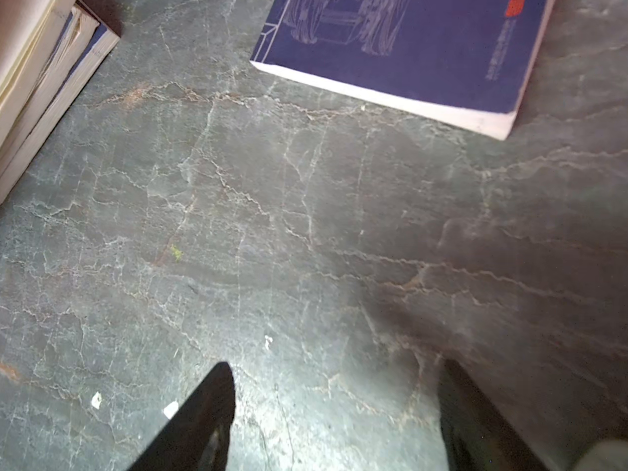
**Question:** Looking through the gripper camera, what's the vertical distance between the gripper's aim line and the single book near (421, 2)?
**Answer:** up 92 millimeters

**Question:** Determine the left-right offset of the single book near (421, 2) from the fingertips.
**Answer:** right 38 millimeters

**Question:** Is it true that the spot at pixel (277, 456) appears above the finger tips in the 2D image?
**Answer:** no

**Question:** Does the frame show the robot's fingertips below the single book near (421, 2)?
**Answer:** yes

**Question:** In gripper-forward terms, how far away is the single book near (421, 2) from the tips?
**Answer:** 106 millimeters

